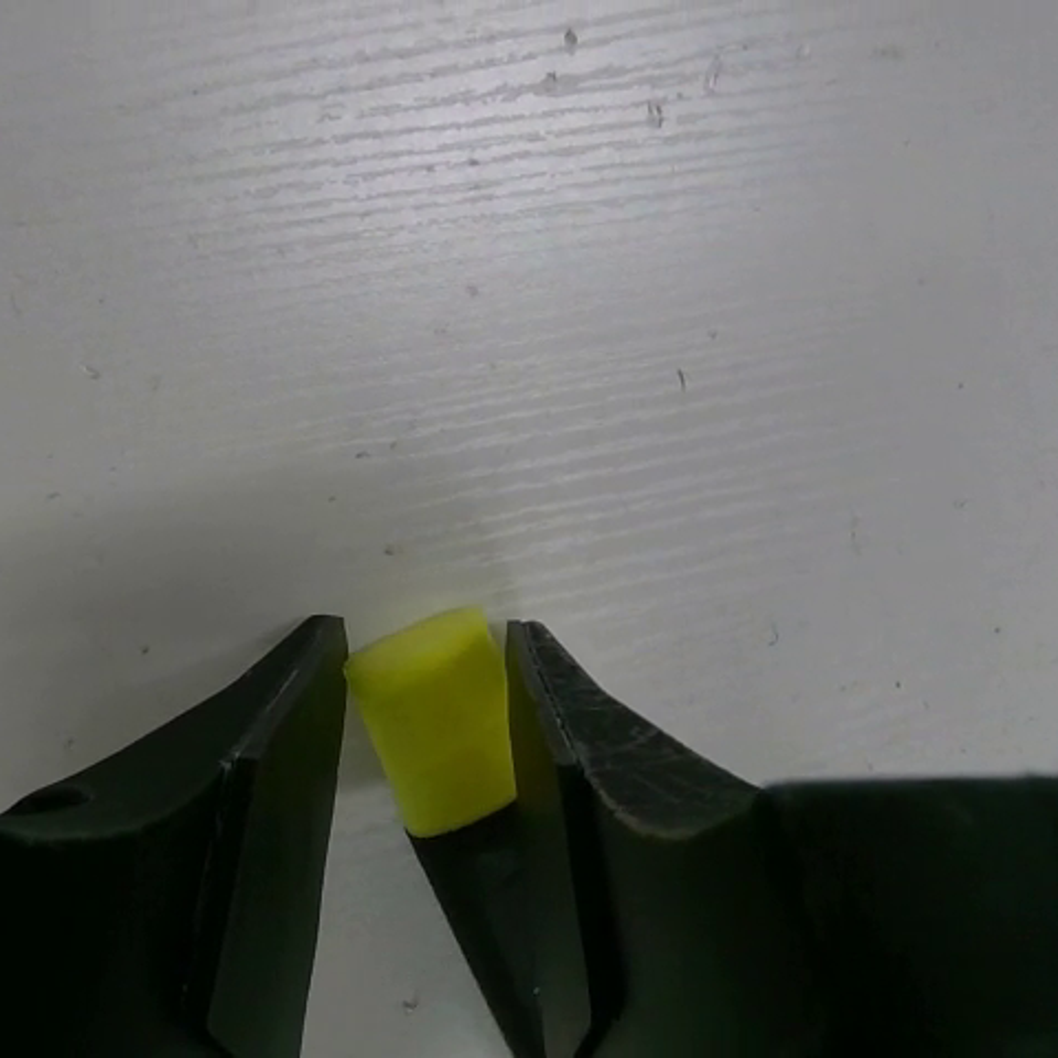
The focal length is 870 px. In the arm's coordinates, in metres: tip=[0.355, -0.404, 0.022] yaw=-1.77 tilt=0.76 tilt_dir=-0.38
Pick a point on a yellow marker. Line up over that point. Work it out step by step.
Yellow marker: pixel (430, 684)
Spot straight below the gripper: (424, 635)
Error right in the picture ≈ 0.000 m
Error up in the picture ≈ -0.006 m
Picture right, in the arm's axes = (cos(yaw), sin(yaw)) = (cos(-1.77), sin(-1.77)) = (-0.198, -0.980)
Picture up, in the arm's axes = (-sin(yaw), cos(yaw)) = (0.980, -0.198)
Move = error right * picture right + error up * picture up = 0.000 * (-0.198, -0.980) + (-0.006) * (0.980, -0.198) = (-0.006, 0.001) m
New position = tip + move = (0.355, -0.404) + (-0.006, 0.001) = (0.349, -0.403) m
Length of the move = sqrt((-0.006)^2 + 0.001^2) = 0.006 m
Lined up before moving (within 0.02 m)? 0.006 < 0.02, so yes
